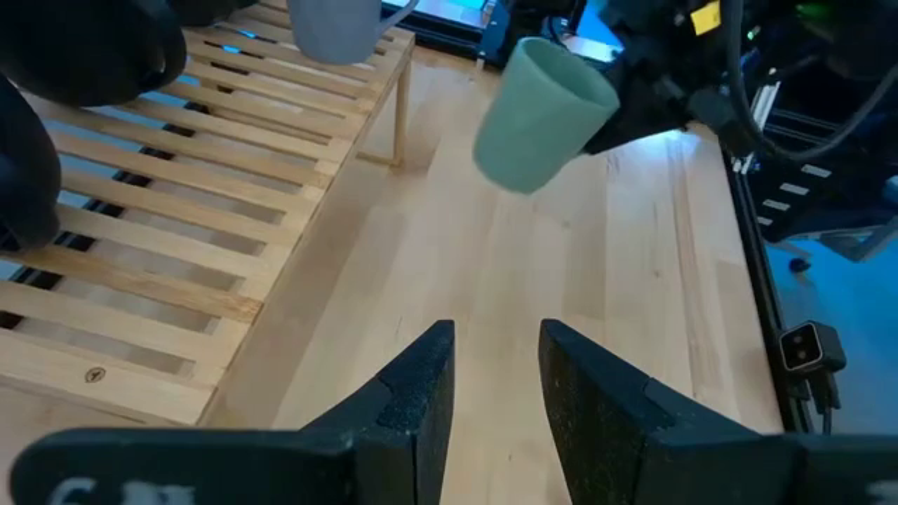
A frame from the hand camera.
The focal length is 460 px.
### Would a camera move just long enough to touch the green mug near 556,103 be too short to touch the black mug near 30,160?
no

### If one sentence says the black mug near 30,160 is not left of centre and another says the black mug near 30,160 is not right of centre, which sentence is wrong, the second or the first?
the first

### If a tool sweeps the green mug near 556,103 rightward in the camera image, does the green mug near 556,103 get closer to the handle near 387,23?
no

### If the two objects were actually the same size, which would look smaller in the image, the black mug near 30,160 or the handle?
the handle

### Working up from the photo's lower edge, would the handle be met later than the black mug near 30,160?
yes

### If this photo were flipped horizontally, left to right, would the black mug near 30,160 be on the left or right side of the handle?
right

